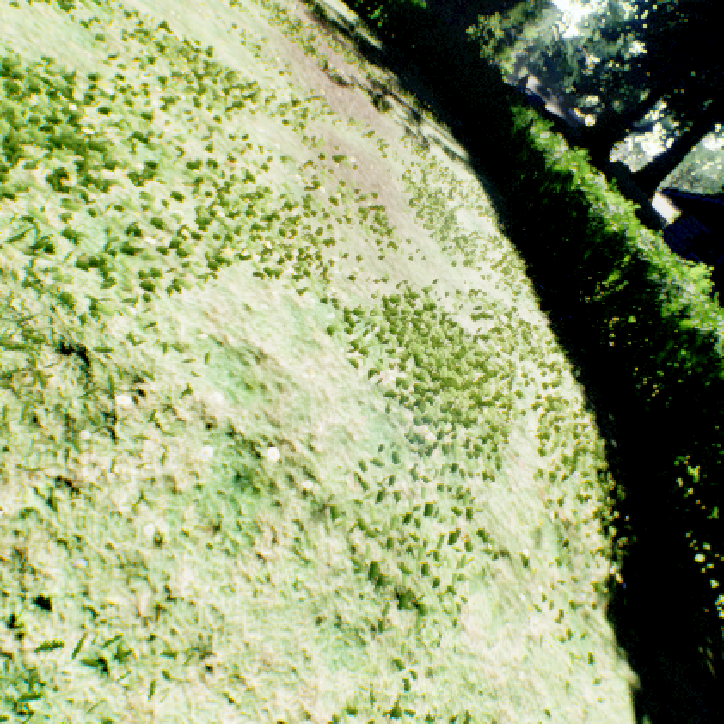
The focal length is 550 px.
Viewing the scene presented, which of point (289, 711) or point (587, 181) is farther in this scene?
point (587, 181)

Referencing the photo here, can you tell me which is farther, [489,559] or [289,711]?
[489,559]

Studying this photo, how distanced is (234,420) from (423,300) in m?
3.48

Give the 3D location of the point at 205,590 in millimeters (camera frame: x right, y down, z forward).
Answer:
(-917, 1370, 3653)

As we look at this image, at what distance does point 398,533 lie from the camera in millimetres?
4528

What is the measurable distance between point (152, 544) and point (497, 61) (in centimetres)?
7747

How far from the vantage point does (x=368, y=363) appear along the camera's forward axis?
5.35m

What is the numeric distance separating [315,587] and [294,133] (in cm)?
648

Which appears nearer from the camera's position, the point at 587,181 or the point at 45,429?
the point at 45,429

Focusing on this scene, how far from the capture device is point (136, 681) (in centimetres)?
333

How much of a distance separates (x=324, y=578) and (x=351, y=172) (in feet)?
20.9

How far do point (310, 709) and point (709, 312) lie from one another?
8.47 m

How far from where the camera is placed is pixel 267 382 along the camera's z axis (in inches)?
172

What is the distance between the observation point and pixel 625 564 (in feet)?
22.2

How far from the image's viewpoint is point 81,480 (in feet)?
11.4

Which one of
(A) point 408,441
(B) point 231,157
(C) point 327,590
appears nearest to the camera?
(C) point 327,590

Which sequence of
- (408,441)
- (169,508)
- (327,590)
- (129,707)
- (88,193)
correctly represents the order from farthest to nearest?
(408,441)
(88,193)
(327,590)
(169,508)
(129,707)

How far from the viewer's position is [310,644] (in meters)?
3.91

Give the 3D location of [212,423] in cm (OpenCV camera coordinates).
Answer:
(-98, 40, 394)

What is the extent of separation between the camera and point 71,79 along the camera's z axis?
539 centimetres

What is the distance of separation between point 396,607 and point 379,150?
28.7 ft

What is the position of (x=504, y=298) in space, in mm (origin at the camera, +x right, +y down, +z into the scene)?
(2509, -1123, 9264)

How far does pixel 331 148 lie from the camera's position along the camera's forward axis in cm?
873
